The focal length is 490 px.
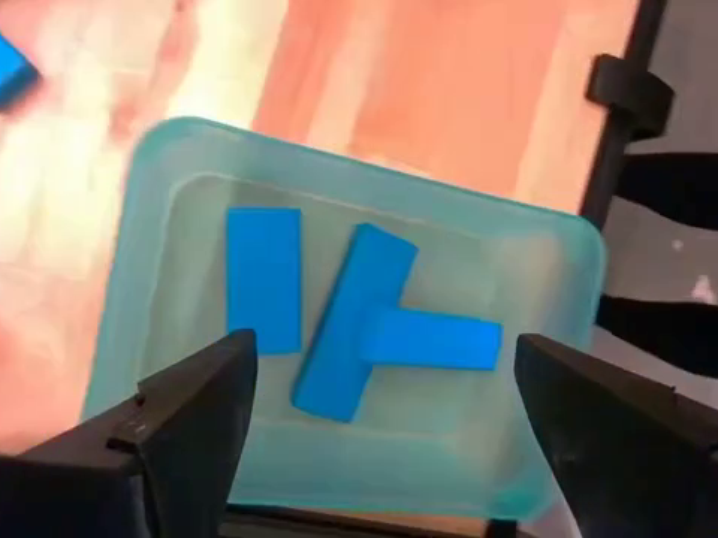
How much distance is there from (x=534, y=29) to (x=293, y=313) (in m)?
0.201

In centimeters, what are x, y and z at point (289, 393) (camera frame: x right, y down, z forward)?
(-3.5, 6.1, 23.7)

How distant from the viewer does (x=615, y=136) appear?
28.3cm

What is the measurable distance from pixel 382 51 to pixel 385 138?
4.2 centimetres

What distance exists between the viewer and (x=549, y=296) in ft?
0.912

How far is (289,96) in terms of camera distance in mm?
229

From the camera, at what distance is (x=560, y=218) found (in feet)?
0.660

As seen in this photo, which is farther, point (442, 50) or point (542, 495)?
point (442, 50)

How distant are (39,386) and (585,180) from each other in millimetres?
297

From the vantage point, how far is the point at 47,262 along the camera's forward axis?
0.667ft

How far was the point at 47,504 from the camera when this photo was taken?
0.042 meters

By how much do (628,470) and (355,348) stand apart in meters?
0.160

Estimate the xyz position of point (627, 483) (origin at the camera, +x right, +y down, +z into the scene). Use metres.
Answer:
(0.039, 0.032, 0.072)

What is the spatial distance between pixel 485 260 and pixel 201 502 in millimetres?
214

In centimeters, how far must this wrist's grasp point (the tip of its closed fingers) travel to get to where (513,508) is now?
13.8

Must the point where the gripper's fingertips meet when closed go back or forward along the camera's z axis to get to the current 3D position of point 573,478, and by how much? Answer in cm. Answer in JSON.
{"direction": "back", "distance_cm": 2.4}

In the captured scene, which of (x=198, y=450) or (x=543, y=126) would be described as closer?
(x=198, y=450)

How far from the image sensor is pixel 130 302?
0.701 feet

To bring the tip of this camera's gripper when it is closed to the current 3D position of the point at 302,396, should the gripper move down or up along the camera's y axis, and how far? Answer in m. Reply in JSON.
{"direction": "down", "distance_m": 0.040}

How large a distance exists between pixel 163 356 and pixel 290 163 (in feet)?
0.353

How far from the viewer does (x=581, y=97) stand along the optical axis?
0.276 metres

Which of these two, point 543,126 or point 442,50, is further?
point 543,126

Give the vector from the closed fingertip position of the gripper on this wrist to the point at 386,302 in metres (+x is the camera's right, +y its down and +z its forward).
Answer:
(0.007, -0.004, 0.120)

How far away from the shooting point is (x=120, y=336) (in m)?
0.213

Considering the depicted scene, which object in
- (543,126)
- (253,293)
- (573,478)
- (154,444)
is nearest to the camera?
(154,444)

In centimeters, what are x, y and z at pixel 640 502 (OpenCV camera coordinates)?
(4.0, 3.3, 6.9)

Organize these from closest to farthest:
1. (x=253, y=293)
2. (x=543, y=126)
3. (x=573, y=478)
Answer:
(x=573, y=478), (x=253, y=293), (x=543, y=126)
